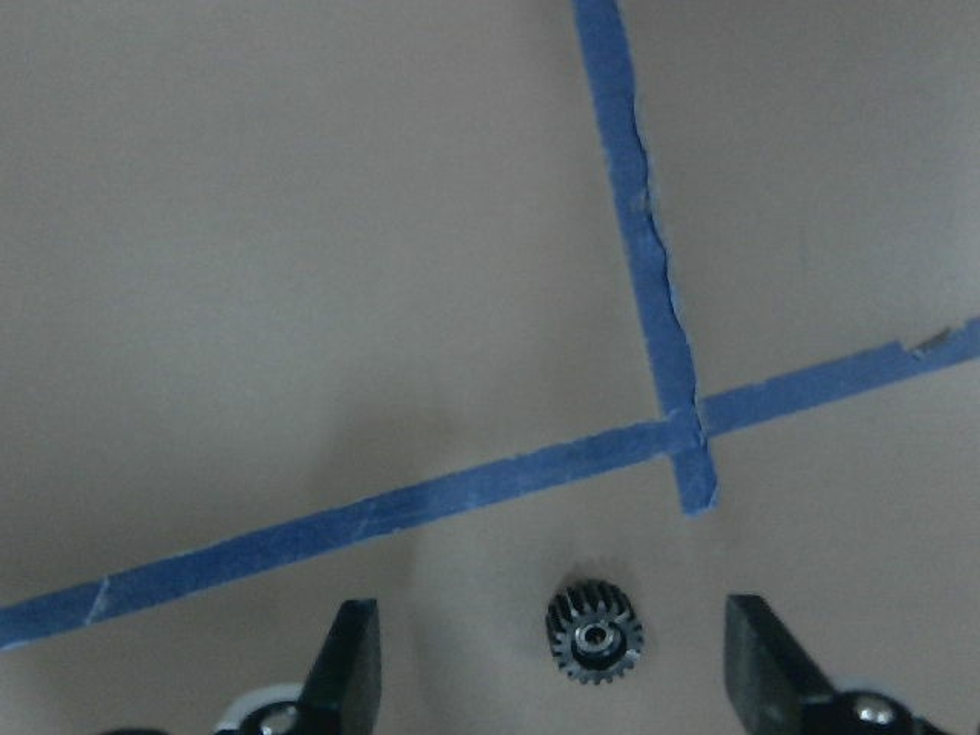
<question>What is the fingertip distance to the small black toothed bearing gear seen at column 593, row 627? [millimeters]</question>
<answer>About 13 millimeters.</answer>
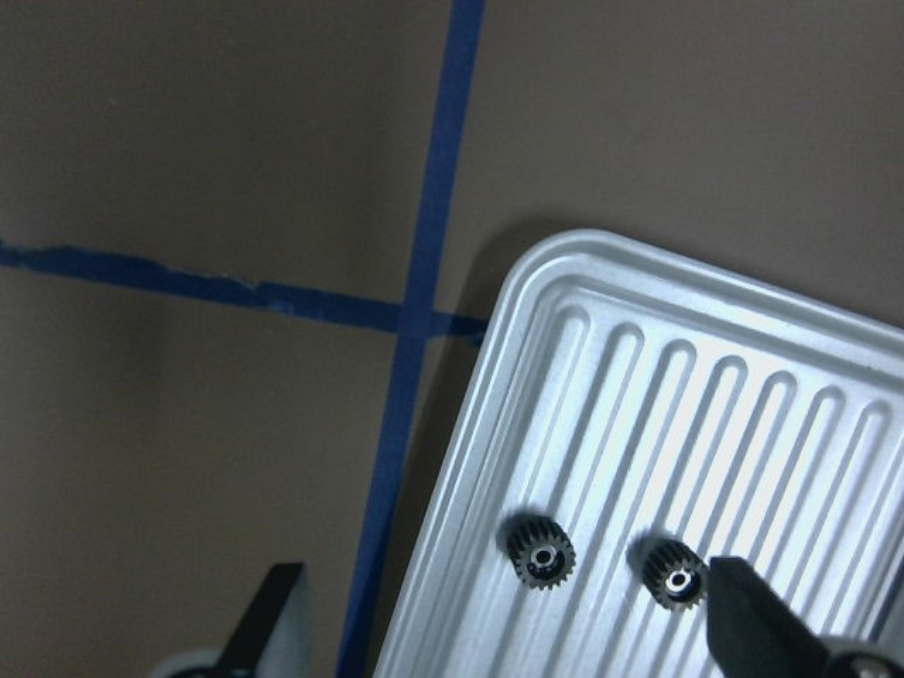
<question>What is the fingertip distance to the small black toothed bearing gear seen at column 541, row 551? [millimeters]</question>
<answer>About 78 millimeters.</answer>
